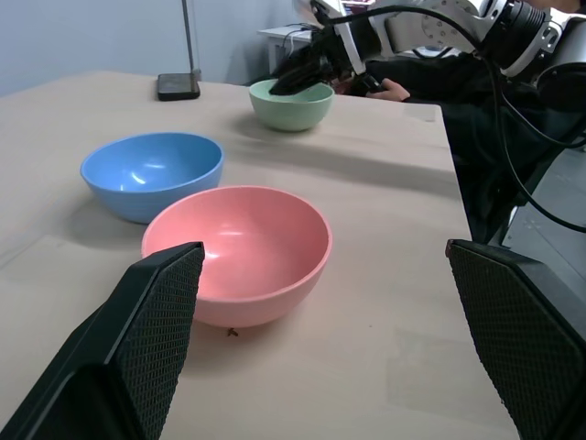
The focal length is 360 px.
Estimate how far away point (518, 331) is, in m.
0.071
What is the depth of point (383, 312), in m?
0.280
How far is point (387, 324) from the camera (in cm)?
27.0
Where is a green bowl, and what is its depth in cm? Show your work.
Position in the image: (291, 104)
Opposite edges: (251, 103), (329, 109)
Apparent span = sqrt((329 - 251)**2 + (109 - 103)**2) = 78 px
Real span ~ 11.8 cm
Distance = focal length * real span / apparent span = 360 * 11.8 / 78 = 54.5 cm
